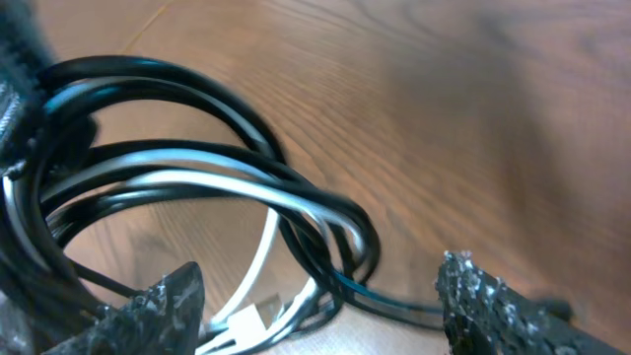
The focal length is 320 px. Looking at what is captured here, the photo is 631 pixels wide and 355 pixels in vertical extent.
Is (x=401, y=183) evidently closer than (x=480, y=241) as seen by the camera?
No

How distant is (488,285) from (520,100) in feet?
0.941

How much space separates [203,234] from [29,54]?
13.34 inches

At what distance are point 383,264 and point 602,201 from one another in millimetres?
172

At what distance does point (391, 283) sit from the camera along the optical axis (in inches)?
10.80

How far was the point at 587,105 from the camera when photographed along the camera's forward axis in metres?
0.270

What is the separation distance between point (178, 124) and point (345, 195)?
1.091 ft

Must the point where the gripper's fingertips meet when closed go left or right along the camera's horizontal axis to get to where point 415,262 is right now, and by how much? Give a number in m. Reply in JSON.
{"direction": "right", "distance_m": 0.088}

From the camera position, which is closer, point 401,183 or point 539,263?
point 539,263

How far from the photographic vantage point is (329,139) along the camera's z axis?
0.373 m

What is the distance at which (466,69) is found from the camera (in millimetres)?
335

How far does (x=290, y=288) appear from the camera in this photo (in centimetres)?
31.3

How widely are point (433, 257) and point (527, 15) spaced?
27.5 cm

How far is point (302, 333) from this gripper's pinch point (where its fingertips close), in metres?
0.221

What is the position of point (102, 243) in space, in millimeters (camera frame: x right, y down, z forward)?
(-313, 100, 472)

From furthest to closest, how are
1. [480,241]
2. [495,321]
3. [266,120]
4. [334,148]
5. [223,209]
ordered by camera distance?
[266,120] > [223,209] > [334,148] > [480,241] > [495,321]

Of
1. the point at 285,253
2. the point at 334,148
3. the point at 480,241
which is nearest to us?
the point at 480,241

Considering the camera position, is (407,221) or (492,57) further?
(492,57)

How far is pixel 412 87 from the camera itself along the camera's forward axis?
355mm

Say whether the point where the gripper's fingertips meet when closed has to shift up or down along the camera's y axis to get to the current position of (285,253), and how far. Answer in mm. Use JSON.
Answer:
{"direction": "down", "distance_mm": 46}

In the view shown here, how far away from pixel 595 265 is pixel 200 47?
2.098ft

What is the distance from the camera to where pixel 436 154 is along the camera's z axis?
30.8cm

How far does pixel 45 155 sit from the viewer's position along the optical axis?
68 mm

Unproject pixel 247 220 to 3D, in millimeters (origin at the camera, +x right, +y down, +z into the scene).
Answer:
(-75, 52, 373)

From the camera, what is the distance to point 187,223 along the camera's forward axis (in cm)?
41.3

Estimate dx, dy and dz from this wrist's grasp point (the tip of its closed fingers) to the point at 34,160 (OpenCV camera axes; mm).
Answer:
(-59, -38, -28)

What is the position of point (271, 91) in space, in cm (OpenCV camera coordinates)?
(-5.9, -12.1, 45.7)
